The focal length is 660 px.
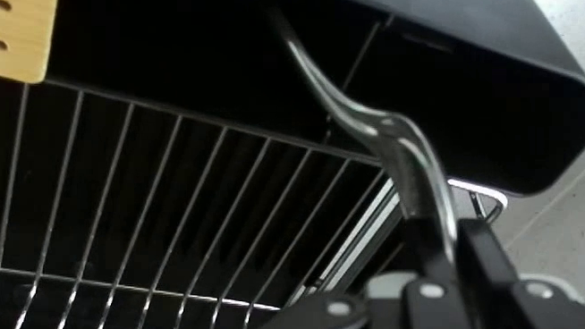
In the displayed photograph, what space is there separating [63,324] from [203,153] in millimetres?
169

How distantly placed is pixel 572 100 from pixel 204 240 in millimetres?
265

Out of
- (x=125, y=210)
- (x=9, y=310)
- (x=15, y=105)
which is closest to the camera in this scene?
(x=15, y=105)

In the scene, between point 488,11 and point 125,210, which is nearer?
point 488,11

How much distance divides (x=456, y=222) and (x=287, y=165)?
0.237 metres

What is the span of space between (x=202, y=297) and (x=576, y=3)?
32.8 centimetres

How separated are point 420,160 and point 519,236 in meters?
0.475

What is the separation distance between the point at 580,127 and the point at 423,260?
13.5cm

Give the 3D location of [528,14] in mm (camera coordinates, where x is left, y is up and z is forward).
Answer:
(-91, 58, 253)

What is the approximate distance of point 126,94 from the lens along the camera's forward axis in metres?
0.221

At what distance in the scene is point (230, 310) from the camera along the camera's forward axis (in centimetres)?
49.3

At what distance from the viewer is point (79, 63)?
21.7 centimetres

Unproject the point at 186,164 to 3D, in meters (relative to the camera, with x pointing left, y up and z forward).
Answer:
(0.061, 0.000, 0.383)

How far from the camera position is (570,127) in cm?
24.5

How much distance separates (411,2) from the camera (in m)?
0.214

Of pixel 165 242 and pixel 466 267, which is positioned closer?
pixel 466 267

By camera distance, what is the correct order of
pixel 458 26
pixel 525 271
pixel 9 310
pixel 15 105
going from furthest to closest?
pixel 525 271 → pixel 9 310 → pixel 15 105 → pixel 458 26

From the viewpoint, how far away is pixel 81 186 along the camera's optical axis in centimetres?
38.9

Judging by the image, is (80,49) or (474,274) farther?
(80,49)

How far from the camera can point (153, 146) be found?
1.219ft

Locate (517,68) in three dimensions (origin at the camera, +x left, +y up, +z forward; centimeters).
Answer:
(-7.7, 3.3, 22.3)

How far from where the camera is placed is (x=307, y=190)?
16.19 inches

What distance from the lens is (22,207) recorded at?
1.305 ft
